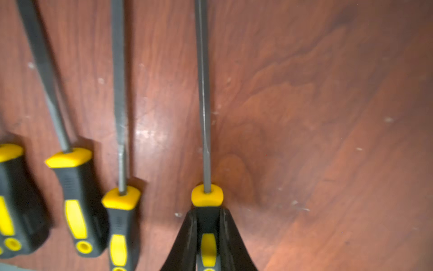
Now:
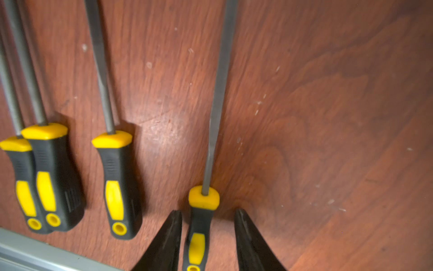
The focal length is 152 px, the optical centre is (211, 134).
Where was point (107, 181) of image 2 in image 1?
[66, 201]
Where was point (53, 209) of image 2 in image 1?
[12, 233]
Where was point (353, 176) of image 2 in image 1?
[312, 177]
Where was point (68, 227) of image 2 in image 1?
[31, 249]
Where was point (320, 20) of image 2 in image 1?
[264, 32]
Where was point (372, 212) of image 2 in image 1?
[333, 209]
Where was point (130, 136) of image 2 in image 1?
[89, 153]
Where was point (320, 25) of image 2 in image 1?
[264, 38]
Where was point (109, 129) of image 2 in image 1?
[64, 148]
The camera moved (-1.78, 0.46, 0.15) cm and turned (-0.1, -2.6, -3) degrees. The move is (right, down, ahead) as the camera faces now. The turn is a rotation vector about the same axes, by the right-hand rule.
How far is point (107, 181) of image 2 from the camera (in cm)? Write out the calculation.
Match in image 1: (66, 201)
Lens distortion: small
Corrected for the turn = (66, 201) rotated by (0.1, 2.6, 3) degrees = (76, 191)
Disparity in x = 76 - 107 = -31 px
Pixels from centre = 76 - 211 = -135 px
Depth = (focal length * move right - pixels from centre * move ahead) / disparity = (152 * (-1.78) - (-135) * 0.15) / (-31) = (-270.56 - (-20.25)) / (-31) = -250.31 / (-31) = 8.1 cm
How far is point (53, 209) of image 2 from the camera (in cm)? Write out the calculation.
Match in image 1: (12, 233)
Lens distortion: small, but non-square pixels can throw off triangulation
Depth ≈ 8.5 cm
